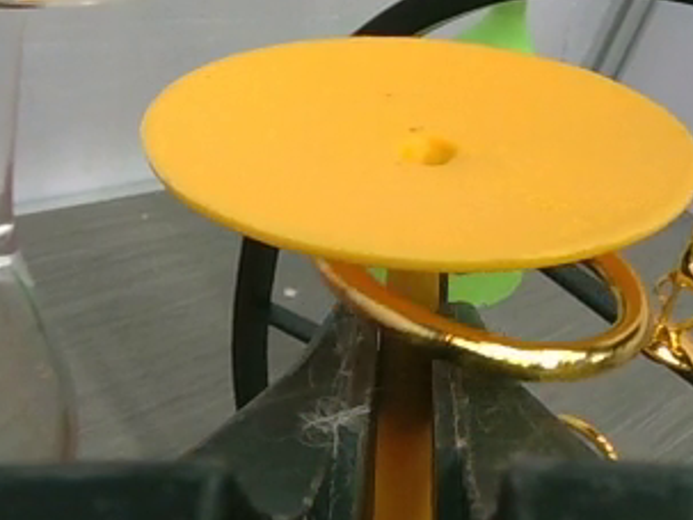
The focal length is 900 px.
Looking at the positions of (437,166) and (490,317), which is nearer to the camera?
(437,166)

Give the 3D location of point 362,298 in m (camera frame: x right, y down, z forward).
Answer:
(0.002, 0.005, 0.114)

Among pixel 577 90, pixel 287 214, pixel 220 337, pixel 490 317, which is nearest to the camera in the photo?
pixel 287 214

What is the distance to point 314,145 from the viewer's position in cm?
11.8

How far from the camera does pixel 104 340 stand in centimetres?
44.4

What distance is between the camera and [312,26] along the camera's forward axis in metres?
0.583

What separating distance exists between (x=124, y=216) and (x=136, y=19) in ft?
0.363

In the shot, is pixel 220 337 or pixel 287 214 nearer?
pixel 287 214

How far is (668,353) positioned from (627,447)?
29.3cm

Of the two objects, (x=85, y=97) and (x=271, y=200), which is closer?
(x=271, y=200)

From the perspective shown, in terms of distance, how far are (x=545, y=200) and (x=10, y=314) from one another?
153mm

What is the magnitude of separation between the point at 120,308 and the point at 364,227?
1.243 ft

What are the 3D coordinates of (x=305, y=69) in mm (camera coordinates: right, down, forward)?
(-6, -29, 137)

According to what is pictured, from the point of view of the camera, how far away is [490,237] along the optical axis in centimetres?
10.3

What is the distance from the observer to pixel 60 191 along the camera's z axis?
1.752ft

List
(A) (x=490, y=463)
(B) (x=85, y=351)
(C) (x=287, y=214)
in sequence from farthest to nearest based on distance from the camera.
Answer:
(B) (x=85, y=351)
(C) (x=287, y=214)
(A) (x=490, y=463)

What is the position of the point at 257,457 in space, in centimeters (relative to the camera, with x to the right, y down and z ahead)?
(-0.8, 1.8, 8.5)

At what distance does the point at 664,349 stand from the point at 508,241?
0.130 meters

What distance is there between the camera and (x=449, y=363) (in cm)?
11.2

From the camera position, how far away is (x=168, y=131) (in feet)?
0.392

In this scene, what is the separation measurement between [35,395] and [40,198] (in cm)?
31.2

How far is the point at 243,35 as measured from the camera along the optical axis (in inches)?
21.75

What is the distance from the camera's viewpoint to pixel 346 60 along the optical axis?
0.460ft
